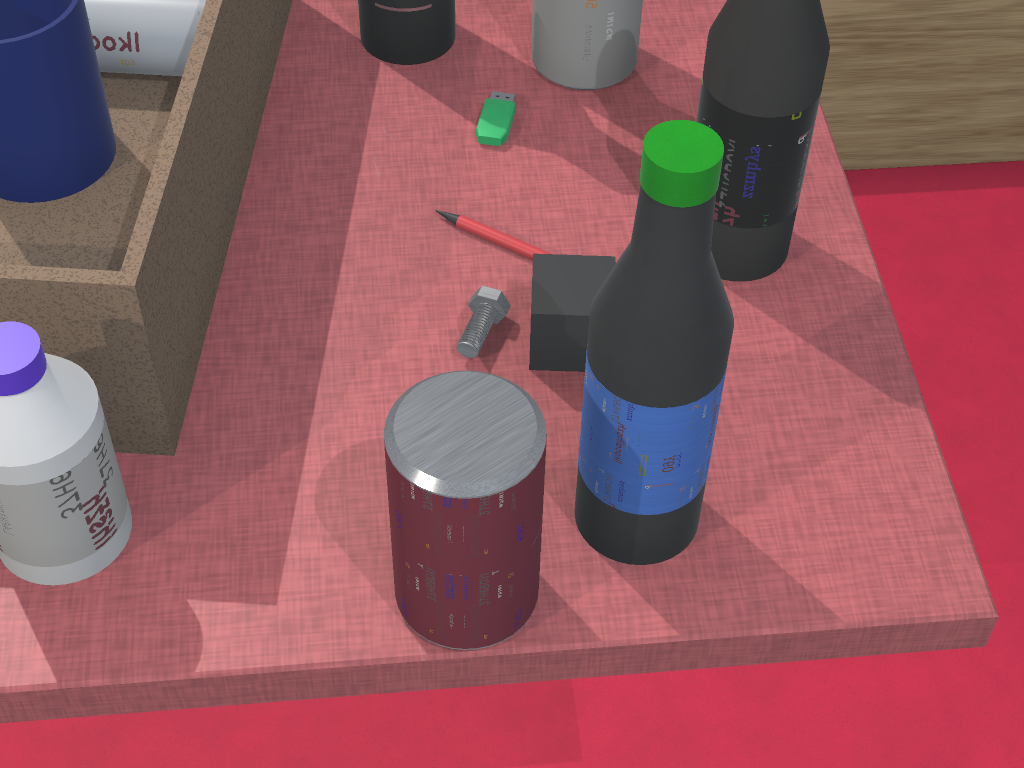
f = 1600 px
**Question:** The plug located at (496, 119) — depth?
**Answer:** It's 94.3 centimetres away.

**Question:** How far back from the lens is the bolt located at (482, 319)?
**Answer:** 83.0 centimetres, roughly.

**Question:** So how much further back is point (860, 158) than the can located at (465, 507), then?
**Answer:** 144.7 centimetres, approximately.

